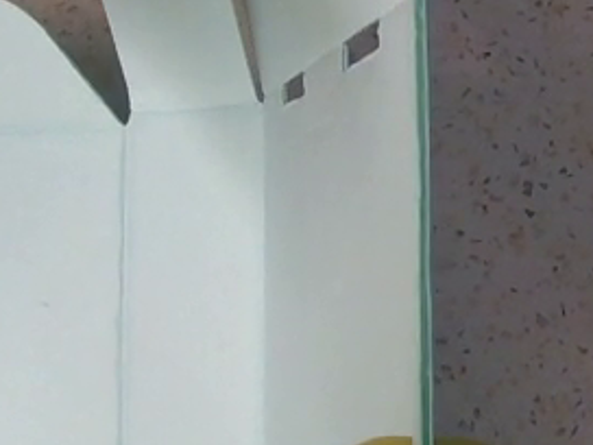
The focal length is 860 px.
### How far would I have to move to get from the surface at (559, 376) to the surface at (485, 313) in a straight line? Measure in centimetres. Round it. Reply in plain English.
My estimate is 3 cm.

### Looking at this photo, what's the depth of the surface at (125, 101)? Measure in centimetres. Round it. Reply in plain English.
It's roughly 24 cm from the lens.

### Which has the larger distance to the camera, the surface at (485, 313) or the surface at (328, 25)? Reply in plain English.
That would be the surface at (485, 313).

